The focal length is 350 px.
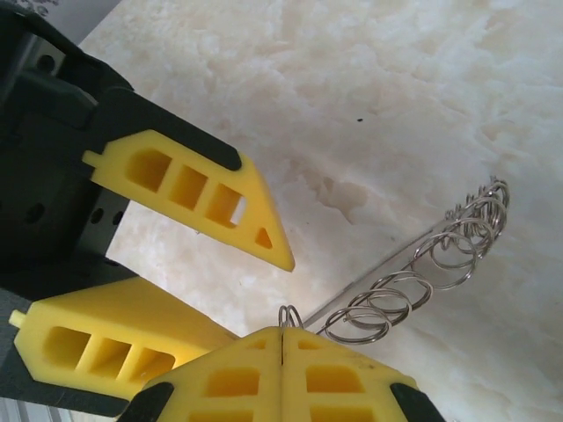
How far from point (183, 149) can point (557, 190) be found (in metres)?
0.23

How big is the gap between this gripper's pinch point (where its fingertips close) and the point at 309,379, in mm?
23

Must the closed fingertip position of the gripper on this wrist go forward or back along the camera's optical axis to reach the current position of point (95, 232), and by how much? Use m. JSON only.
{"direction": "forward", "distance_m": 0.040}

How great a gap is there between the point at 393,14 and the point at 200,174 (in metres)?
0.30

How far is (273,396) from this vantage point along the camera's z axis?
0.06m

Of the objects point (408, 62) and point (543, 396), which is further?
point (408, 62)

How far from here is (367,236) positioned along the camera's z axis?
243 mm

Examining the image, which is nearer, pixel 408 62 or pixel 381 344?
pixel 381 344

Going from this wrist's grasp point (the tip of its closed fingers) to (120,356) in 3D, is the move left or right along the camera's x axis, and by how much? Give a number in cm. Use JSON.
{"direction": "left", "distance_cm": 4.8}

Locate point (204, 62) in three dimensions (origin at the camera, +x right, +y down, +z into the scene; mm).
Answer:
(-88, -173, 392)

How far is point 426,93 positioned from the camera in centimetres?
26.7

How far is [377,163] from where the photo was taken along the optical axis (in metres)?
0.26

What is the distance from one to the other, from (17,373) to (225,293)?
182 mm

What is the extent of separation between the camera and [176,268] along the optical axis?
29.6 centimetres

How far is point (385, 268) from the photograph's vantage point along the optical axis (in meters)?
0.23

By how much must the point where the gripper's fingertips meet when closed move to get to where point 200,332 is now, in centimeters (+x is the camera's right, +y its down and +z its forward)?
(-2.7, 0.3, 1.8)

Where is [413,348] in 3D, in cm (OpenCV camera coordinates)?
(7.9, 8.0, 20.6)

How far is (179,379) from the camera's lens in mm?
66

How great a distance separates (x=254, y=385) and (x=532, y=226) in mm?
209

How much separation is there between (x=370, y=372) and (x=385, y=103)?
0.827 feet

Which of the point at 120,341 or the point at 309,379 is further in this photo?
the point at 120,341

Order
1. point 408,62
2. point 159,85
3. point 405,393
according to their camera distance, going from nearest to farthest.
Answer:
point 405,393
point 408,62
point 159,85

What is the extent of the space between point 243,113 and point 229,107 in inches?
0.83

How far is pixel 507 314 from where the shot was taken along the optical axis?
7.64 inches

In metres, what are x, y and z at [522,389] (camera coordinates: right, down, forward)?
(0.126, 0.091, 0.179)

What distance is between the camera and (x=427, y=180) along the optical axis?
241mm

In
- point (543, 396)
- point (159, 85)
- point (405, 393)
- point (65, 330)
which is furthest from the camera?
point (159, 85)
